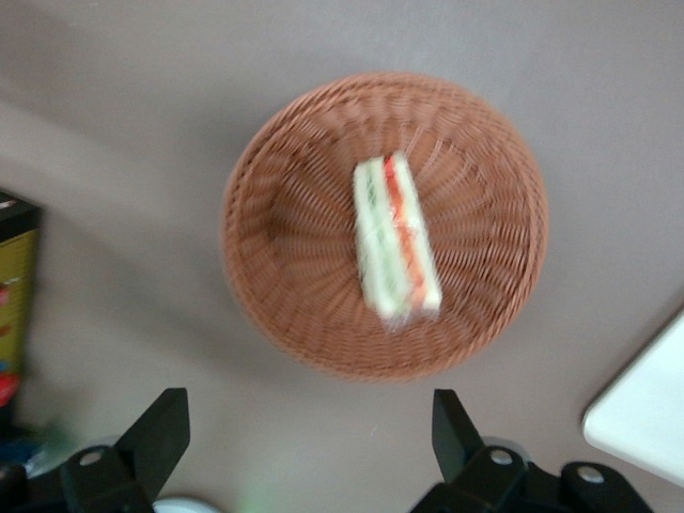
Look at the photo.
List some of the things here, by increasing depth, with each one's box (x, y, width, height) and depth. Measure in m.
1. wrapped sandwich: [354, 152, 87, 177]; 0.317 m
2. yellow black box: [0, 190, 42, 184]; 0.408 m
3. brown wicker basket: [222, 73, 325, 307]; 0.417 m
4. white tray: [584, 312, 100, 174]; 0.495 m

